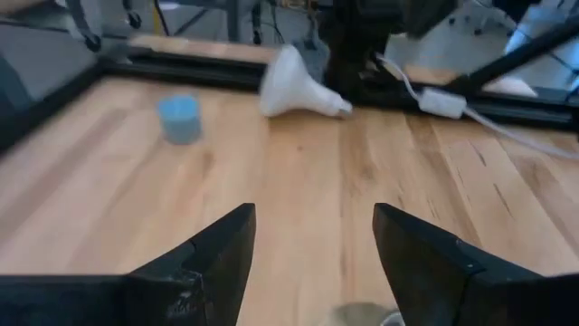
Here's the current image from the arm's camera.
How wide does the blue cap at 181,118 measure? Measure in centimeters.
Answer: About 4.5 cm, judging by the image.
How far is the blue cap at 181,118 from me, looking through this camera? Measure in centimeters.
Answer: Looks like 33.2 cm.
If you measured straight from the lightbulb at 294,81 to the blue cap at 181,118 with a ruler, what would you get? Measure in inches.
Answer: They're about 5.6 in apart.
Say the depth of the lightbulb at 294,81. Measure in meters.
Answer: Roughly 0.367 m from the viewpoint.
